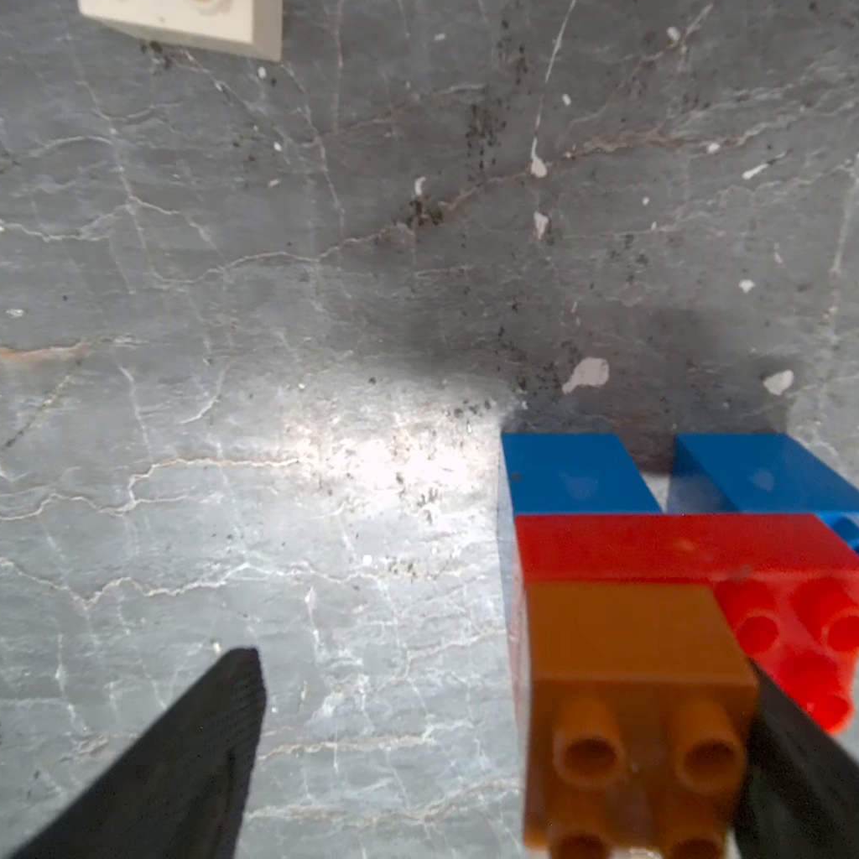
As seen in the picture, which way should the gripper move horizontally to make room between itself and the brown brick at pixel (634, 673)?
Left
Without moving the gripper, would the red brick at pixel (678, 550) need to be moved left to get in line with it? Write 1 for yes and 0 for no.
1
